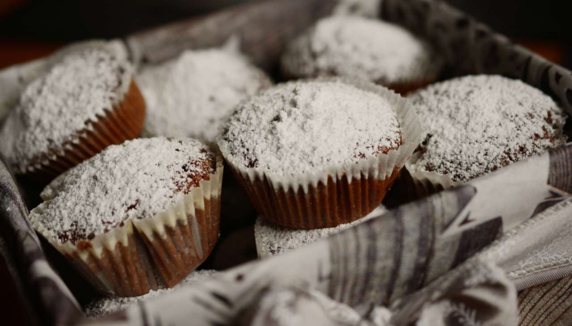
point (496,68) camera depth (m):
0.250
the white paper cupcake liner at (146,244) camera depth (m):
0.191
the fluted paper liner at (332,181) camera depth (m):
0.190
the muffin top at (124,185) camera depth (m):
0.190
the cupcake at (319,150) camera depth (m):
0.189
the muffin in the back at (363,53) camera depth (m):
0.277
